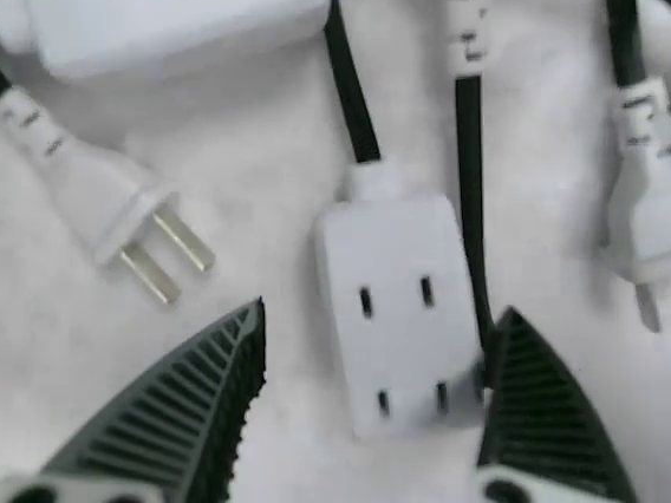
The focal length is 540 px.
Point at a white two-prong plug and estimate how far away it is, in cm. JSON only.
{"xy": [104, 195], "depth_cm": 10.7}
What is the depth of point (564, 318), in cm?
12.3
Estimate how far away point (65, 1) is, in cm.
9.0
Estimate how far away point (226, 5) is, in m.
0.091
